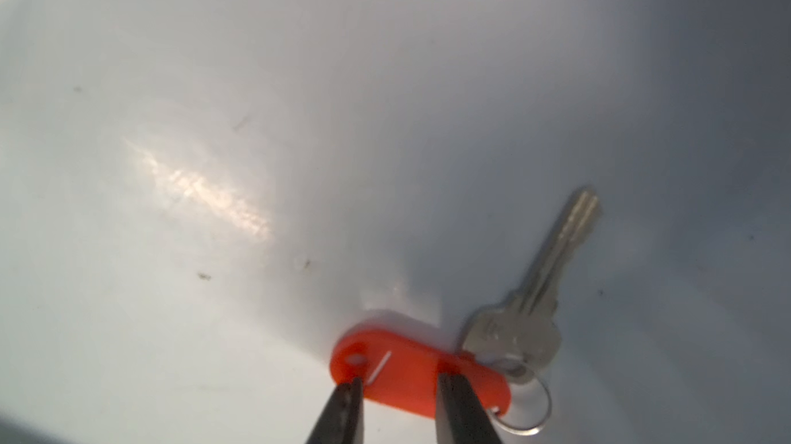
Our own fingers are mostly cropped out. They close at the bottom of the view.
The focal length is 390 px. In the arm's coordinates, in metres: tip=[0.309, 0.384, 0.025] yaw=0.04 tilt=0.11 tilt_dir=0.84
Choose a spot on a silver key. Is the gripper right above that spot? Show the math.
Silver key: pixel (511, 330)
Going straight down, the gripper lands at: (411, 399)
Gap right in the image: about 0.024 m
Gap up in the image: about 0.019 m
Image right, in the arm's axes = (cos(yaw), sin(yaw)) = (cos(0.04), sin(0.04)) = (0.999, 0.040)
Image up, in the arm's axes = (-sin(yaw), cos(yaw)) = (-0.040, 0.999)
Move = gap right * image right + gap up * image up = 0.024 * (0.999, 0.040) + 0.019 * (-0.040, 0.999) = (0.023, 0.020) m
Goal = tip + move = (0.309, 0.384) + (0.023, 0.020) = (0.332, 0.404) m
Length of the move = sqrt(0.023^2 + 0.020^2) = 0.030 m
Lined up (within 0.02 m)? 0.030 >= 0.02, so no
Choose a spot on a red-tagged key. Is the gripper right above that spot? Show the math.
Red-tagged key: pixel (400, 366)
Going straight down, the gripper lands at: (411, 399)
Gap right in the image: about -0.003 m
Gap up in the image: about 0.010 m
Image right, in the arm's axes = (cos(yaw), sin(yaw)) = (cos(0.04), sin(0.04)) = (0.999, 0.040)
Image up, in the arm's axes = (-sin(yaw), cos(yaw)) = (-0.040, 0.999)
Move = gap right * image right + gap up * image up = -0.003 * (0.999, 0.040) + 0.010 * (-0.040, 0.999) = (-0.003, 0.010) m
Goal = tip + move = (0.309, 0.384) + (-0.003, 0.010) = (0.306, 0.394) m
Length of the move = sqrt((-0.003)^2 + 0.010^2) = 0.010 m
Lined up (within 0.02 m)? 0.010 < 0.02, so yes
